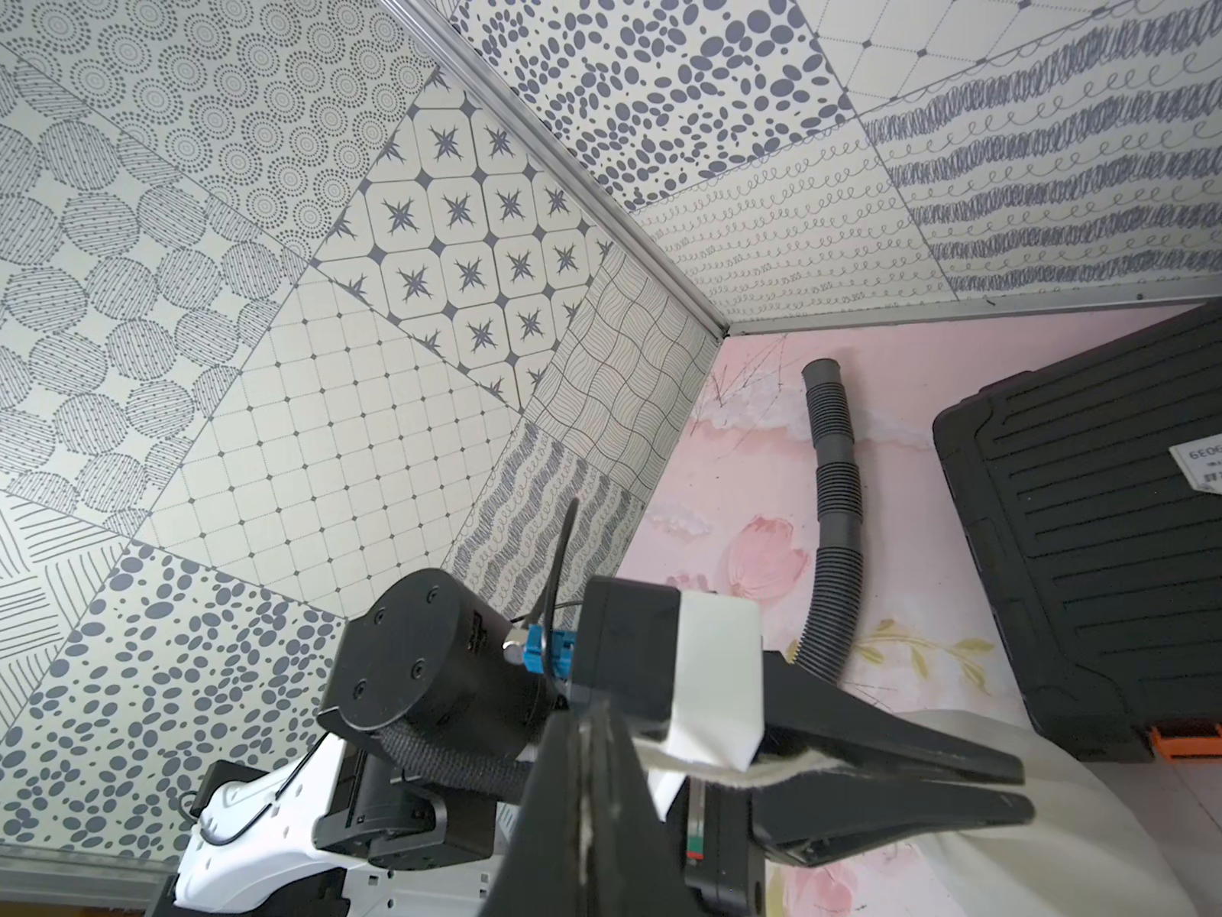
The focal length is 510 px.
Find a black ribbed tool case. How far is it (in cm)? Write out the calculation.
Location: (1149, 584)
Edge pixels: (1126, 337), (1126, 760)
Size in pixels = 760 - 337 = 423 px
True size ≈ 29.3 cm
Depth = focal length · true size / size in pixels = 510 · 29.3 / 423 = 35.3 cm
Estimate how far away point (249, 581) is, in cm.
63.8
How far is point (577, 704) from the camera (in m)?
0.13
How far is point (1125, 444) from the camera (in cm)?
38.2
